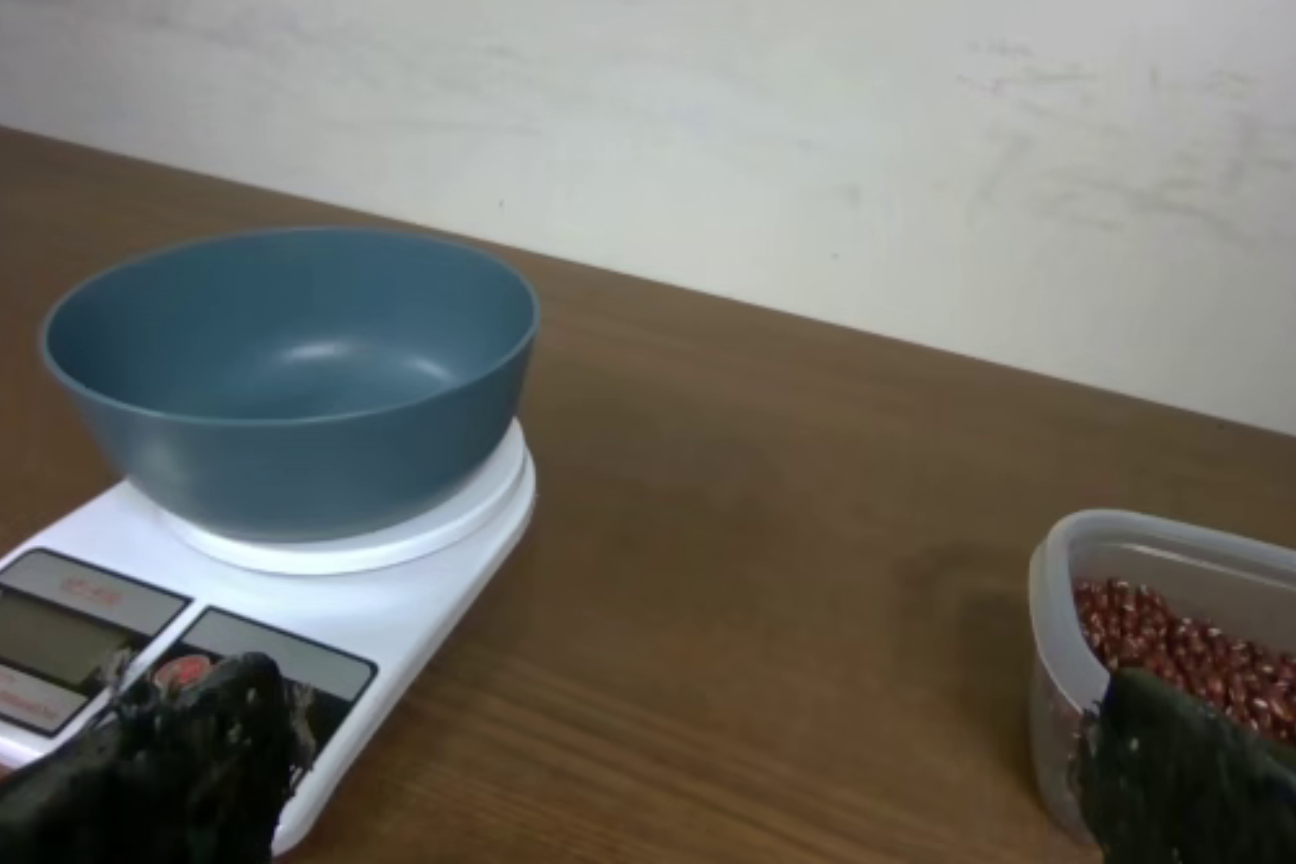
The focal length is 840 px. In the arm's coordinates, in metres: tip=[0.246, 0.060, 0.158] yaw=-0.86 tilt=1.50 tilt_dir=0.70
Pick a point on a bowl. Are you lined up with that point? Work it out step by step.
Bowl: at (288, 363)
Going straight down, the gripper lands: below the picture
Offset right in the picture ≈ -0.175 m
Offset up in the picture ≈ 0.273 m
Picture right, in the arm's axes = (cos(yaw), sin(yaw)) = (cos(-0.86), sin(-0.86)) = (0.652, -0.758)
Picture up, in the arm's axes = (-sin(yaw), cos(yaw)) = (0.758, 0.652)
Move = offset right · picture right + offset up · picture up = -0.175 · (0.652, -0.758) + 0.273 · (0.758, 0.652) = (0.093, 0.311) m
Target = tip + move = (0.246, 0.060) + (0.093, 0.311) = (0.339, 0.371) m
Length of the move = √(0.093² + 0.311²) = 0.325 m
Lined up (within 0.02 m)? 0.325 ≥ 0.02, so no
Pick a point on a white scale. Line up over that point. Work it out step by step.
White scale: at (122, 578)
Going straight down, the gripper lands: below the picture
Offset right in the picture ≈ -0.188 m
Offset up in the picture ≈ 0.159 m
Picture right, in the arm's axes = (cos(yaw), sin(yaw)) = (cos(-0.86), sin(-0.86)) = (0.652, -0.758)
Picture up, in the arm's axes = (-sin(yaw), cos(yaw)) = (0.758, 0.652)
Move = offset right · picture right + offset up · picture up = -0.188 · (0.652, -0.758) + 0.159 · (0.758, 0.652) = (-0.002, 0.246) m
Target = tip + move = (0.246, 0.060) + (-0.002, 0.246) = (0.244, 0.306) m
Length of the move = √((-0.002)² + 0.246²) = 0.246 m
Lined up before moving (within 0.02 m)? 0.246 ≥ 0.02, so no
